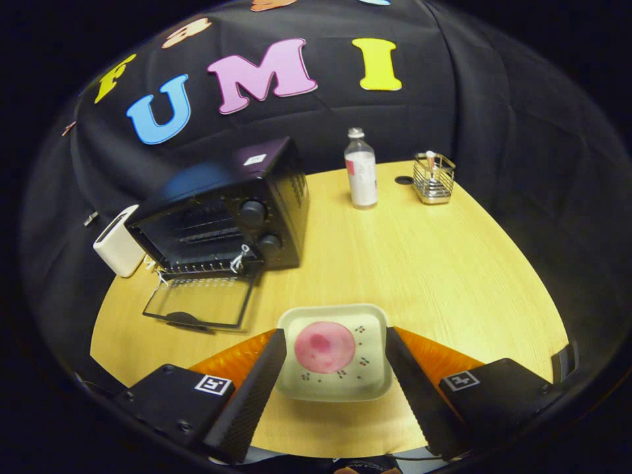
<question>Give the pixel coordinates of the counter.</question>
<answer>(465, 277)</answer>
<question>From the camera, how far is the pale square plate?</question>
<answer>7.6 in.</answer>
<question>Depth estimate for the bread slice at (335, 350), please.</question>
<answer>I can't see the bread slice here.</answer>
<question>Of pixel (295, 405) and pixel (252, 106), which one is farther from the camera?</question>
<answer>pixel (252, 106)</answer>
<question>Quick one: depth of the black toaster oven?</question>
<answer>The depth is 10.8 in.</answer>
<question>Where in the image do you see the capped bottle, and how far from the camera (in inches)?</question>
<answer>(361, 170), 15.8 in</answer>
